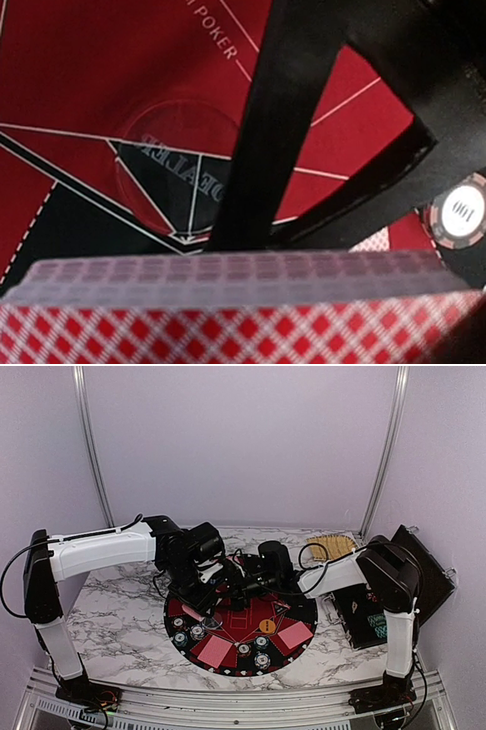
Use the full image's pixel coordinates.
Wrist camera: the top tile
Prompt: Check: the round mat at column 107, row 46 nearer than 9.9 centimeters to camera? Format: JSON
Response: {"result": false}

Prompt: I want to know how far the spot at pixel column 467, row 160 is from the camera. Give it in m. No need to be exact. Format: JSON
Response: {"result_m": 0.09}

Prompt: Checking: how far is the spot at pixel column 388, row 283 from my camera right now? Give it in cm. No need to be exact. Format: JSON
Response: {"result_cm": 5}

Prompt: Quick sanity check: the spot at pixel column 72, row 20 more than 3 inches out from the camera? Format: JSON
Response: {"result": true}

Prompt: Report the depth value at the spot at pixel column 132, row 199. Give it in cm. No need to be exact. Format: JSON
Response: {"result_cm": 18}

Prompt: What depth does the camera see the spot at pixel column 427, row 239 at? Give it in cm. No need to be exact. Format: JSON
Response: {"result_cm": 21}

